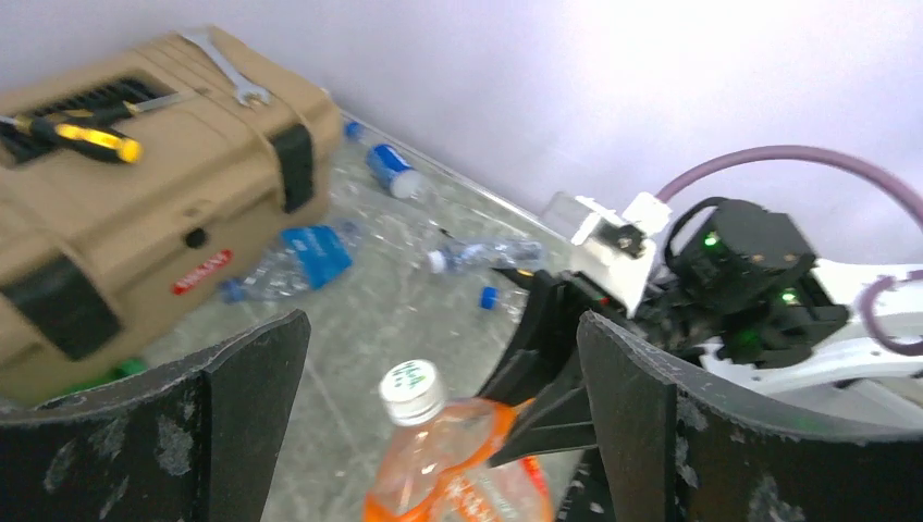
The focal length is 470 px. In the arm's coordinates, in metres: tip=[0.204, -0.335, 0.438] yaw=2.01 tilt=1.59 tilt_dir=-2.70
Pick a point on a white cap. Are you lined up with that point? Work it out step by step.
White cap: pixel (411, 390)
Spot straight below the gripper: (399, 453)
Offset right in the image ≈ 0.001 m
Offset up in the image ≈ 0.018 m
Image right, in the arm's axes = (cos(yaw), sin(yaw)) = (cos(2.01), sin(2.01)) = (-0.425, 0.905)
Image up, in the arm's axes = (-sin(yaw), cos(yaw)) = (-0.905, -0.425)
Move = offset right × image right + offset up × image up = 0.001 × (-0.425, 0.905) + 0.018 × (-0.905, -0.425) = (-0.017, -0.007) m
New position = tip + move = (0.204, -0.335) + (-0.017, -0.007) = (0.187, -0.342) m
Distance to move = √((-0.017)² + (-0.007)²) = 0.018 m
Lined up (within 0.02 m)? 0.018 < 0.02, so yes
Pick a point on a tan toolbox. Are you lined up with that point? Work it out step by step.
Tan toolbox: pixel (126, 236)
Spot straight below the gripper: (399, 453)
Offset right in the image ≈ -0.255 m
Offset up in the image ≈ 0.203 m
Image right, in the arm's axes = (cos(yaw), sin(yaw)) = (cos(2.01), sin(2.01)) = (-0.425, 0.905)
Image up, in the arm's axes = (-sin(yaw), cos(yaw)) = (-0.905, -0.425)
Move = offset right × image right + offset up × image up = -0.255 × (-0.425, 0.905) + 0.203 × (-0.905, -0.425) = (-0.075, -0.317) m
New position = tip + move = (0.204, -0.335) + (-0.075, -0.317) = (0.129, -0.652) m
Distance to move = √((-0.075)² + (-0.317)²) = 0.326 m
Lined up (within 0.02 m)? 0.326 ≥ 0.02, so no
